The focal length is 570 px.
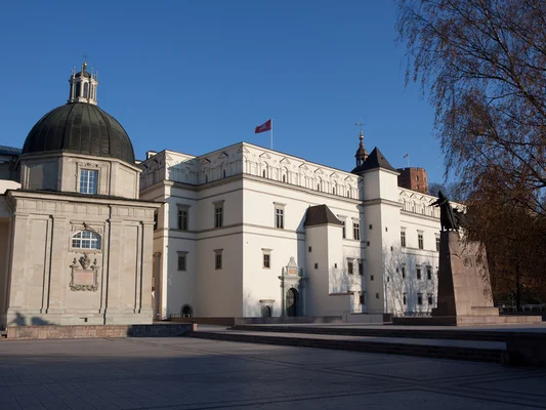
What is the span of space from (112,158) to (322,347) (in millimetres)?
25356

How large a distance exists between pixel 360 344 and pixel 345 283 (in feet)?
111

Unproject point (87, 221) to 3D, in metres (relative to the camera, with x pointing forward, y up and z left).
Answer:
(39.38, -1.17, 12.83)

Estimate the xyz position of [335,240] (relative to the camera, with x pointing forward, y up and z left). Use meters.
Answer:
(54.00, -3.38, -5.98)

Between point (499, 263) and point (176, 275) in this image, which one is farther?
point (176, 275)

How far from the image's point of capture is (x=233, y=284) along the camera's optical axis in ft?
158

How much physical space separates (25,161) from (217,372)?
107ft

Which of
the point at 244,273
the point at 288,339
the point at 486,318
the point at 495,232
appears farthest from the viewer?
the point at 244,273

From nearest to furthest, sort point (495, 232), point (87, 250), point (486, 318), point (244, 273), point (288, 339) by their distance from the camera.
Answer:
point (495, 232)
point (288, 339)
point (486, 318)
point (87, 250)
point (244, 273)

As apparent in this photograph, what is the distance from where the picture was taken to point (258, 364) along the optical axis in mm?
16619

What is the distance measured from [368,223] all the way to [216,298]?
20284mm

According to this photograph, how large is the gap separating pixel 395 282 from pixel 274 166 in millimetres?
19866

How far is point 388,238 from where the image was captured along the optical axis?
199ft

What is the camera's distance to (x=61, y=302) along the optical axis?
37.2 metres

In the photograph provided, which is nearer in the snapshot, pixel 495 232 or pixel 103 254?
pixel 495 232

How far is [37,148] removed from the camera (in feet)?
137

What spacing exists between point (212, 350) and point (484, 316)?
57.0ft

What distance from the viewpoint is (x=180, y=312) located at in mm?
49834

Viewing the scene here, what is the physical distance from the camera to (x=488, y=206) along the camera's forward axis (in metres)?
13.2

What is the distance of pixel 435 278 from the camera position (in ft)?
235

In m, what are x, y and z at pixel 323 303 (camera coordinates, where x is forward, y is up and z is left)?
(52.30, -9.15, -4.65)

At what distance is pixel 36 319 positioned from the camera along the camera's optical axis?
36.2 metres

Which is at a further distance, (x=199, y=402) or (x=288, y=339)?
(x=288, y=339)
